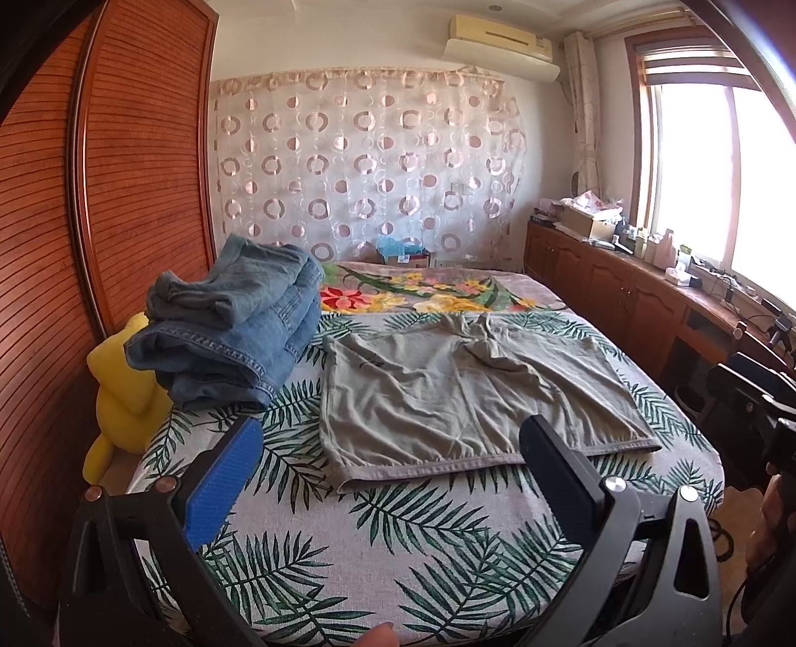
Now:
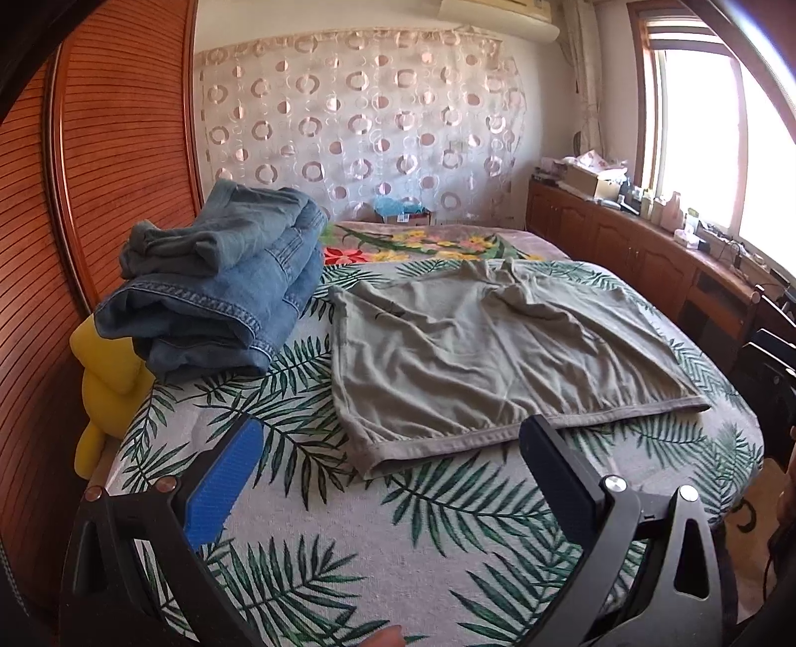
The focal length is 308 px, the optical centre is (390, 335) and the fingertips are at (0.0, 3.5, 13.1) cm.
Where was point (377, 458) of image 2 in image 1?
[347, 477]
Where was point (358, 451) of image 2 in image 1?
[334, 472]
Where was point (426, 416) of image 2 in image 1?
[390, 450]
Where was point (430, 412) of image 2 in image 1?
[393, 446]
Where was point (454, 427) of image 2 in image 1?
[411, 459]
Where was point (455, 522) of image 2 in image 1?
[404, 530]
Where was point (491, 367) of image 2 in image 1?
[450, 412]
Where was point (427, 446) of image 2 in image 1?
[387, 471]
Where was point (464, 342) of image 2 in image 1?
[431, 390]
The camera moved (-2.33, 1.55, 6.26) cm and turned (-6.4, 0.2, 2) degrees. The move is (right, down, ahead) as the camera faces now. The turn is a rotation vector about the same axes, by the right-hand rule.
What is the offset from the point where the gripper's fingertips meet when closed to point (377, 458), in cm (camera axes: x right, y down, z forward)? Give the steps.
Same point in image 1: (347, 477)
Lens distortion: too large to triangulate
Estimated depth ~ 16.7 cm
Right of the camera ~ -0.8 cm
Down from the camera ~ 7.1 cm
Offset = (right, down, depth) - fingertips = (-0.8, 7.1, 16.7) - (0.0, 3.5, 13.1) = (-0.8, 3.6, 3.6) cm
Between the fingers? no
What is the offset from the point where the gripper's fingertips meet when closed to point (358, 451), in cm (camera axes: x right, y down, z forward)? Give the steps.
Same point in image 1: (334, 472)
Lens distortion: too large to triangulate
Estimated depth ~ 17.4 cm
Right of the camera ~ -1.9 cm
Down from the camera ~ 6.9 cm
Offset = (right, down, depth) - fingertips = (-1.9, 6.9, 17.4) - (0.0, 3.5, 13.1) = (-1.9, 3.4, 4.3) cm
Between the fingers? no
